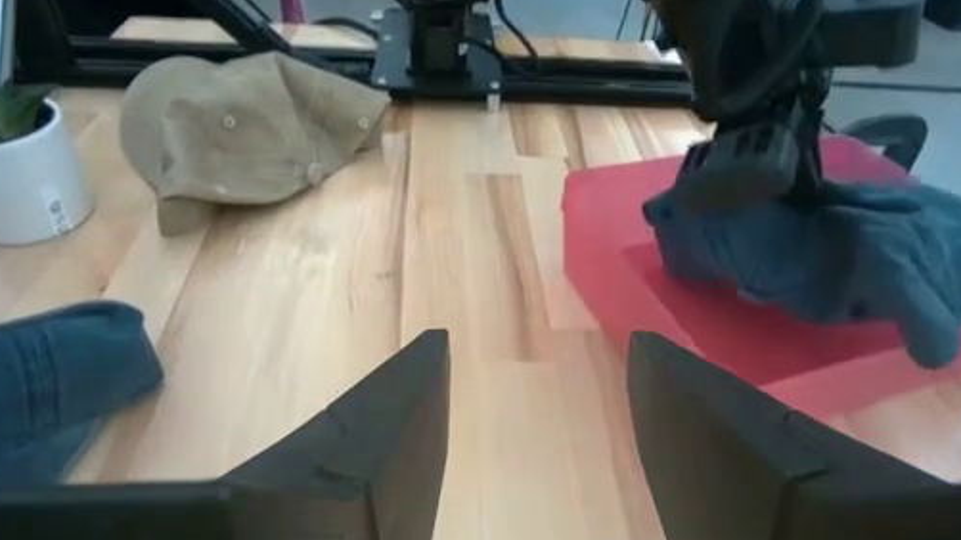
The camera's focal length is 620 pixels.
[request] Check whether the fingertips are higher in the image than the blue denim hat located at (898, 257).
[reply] No.
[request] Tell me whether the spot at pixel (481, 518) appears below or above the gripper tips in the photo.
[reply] Below.
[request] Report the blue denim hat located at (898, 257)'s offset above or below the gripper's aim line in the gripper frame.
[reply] Down by 5.2 cm.
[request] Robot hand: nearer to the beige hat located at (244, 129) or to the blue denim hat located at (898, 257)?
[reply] The blue denim hat.
